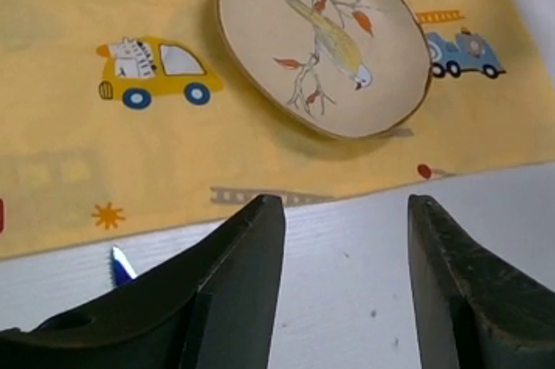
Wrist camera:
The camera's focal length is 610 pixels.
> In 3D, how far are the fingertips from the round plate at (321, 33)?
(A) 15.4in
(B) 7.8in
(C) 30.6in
A
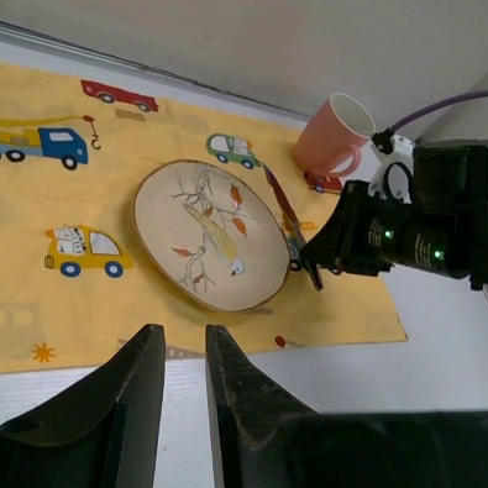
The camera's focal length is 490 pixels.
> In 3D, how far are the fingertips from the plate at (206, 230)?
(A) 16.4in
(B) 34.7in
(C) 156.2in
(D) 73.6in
A
